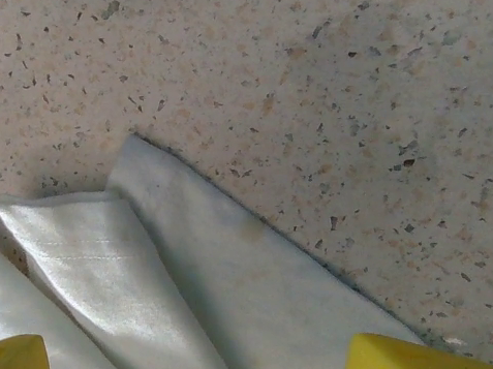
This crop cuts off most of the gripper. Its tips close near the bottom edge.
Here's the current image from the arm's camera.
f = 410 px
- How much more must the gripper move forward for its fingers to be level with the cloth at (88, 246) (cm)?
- Estimated 6.7 centimeters.
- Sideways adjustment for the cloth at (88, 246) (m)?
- Best guess: 0.042 meters left.
